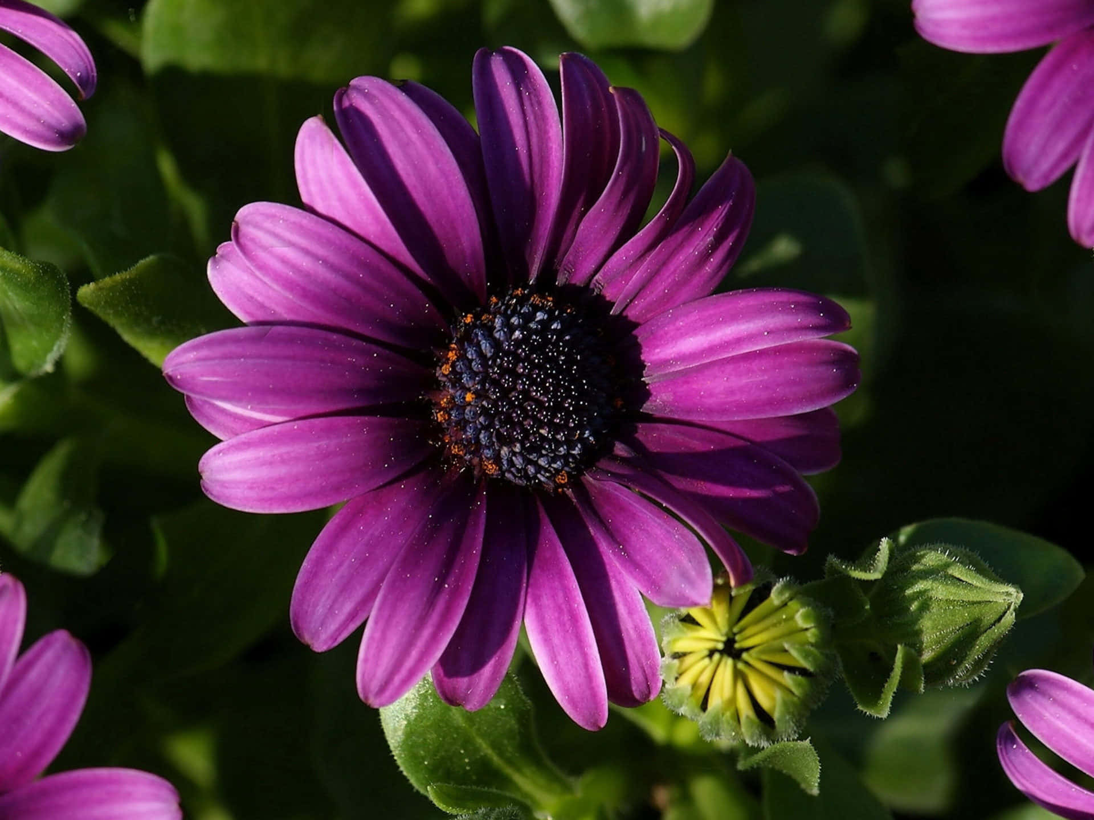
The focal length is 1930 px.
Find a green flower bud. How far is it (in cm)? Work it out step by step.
Position in the image: (748, 663)
Endpoints: (663, 693), (829, 632)
Apparent size = √((829 - 663)² + (693 - 632)²) = 177 px
Real size ≈ 1.3 cm
Distance from the camera = focal length · real size / apparent size = 1930 · 1.3 / 177 = 14.2 cm
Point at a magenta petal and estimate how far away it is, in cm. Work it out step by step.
Position in the image: (519, 153)
Endpoints: (506, 48), (533, 278)
Apparent size = √((533 - 506)² + (278 - 48)²) = 232 px
Real size ≈ 1.8 cm
Distance from the camera = focal length · real size / apparent size = 1930 · 1.8 / 232 = 15.0 cm
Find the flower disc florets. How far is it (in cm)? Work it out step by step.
Position in the image: (527, 390)
Endpoints: (517, 482), (538, 292)
Apparent size = √((538 - 517)² + (482 - 292)²) = 191 px
Real size ≈ 1.6 cm
Distance from the camera = focal length · real size / apparent size = 1930 · 1.6 / 191 = 16.2 cm
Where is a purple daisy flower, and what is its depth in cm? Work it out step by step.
Position in the image: (509, 382)
Endpoints: (301, 130), (695, 601)
Apparent size = √((695 - 301)² + (601 - 130)²) = 614 px
Real size ≈ 4.8 cm
Distance from the camera = focal length · real size / apparent size = 1930 · 4.8 / 614 = 15.1 cm
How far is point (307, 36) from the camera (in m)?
0.180
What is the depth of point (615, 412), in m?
0.162
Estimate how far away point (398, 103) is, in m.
0.145
